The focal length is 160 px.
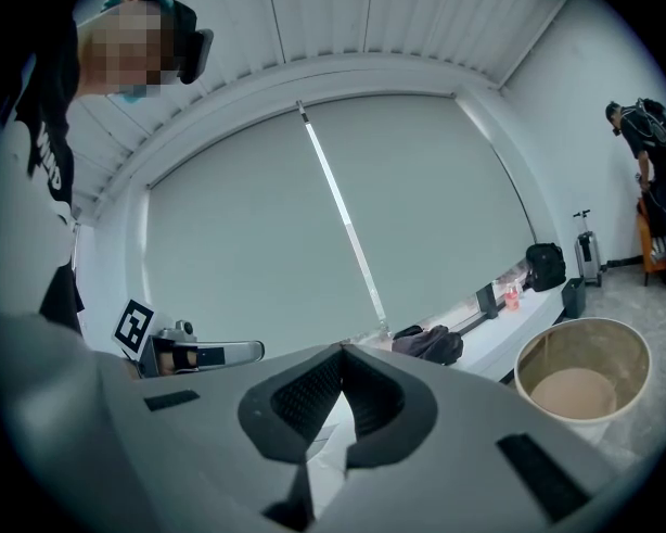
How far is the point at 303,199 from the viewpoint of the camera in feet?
3.232

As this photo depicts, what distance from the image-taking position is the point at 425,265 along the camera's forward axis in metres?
0.908

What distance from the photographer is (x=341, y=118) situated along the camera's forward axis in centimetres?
105.4

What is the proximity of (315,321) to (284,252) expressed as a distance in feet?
1.442

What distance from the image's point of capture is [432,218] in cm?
93.9

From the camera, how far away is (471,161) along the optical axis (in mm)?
985

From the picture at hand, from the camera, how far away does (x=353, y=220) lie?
0.954 meters

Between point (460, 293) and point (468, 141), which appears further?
point (468, 141)

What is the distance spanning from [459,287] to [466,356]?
43.3cm

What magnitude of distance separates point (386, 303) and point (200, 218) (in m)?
1.413

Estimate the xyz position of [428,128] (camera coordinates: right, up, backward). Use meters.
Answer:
(0.810, 1.196, -1.026)

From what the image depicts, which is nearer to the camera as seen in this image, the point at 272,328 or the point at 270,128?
the point at 272,328

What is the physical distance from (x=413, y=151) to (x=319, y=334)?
1.431 metres

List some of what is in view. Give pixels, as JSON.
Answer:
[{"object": "round beige tub", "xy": [581, 384]}]

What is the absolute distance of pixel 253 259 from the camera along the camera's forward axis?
958 mm

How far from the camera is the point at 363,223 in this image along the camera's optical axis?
0.950 metres

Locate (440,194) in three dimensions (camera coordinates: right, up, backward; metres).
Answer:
(0.746, 0.502, -0.956)
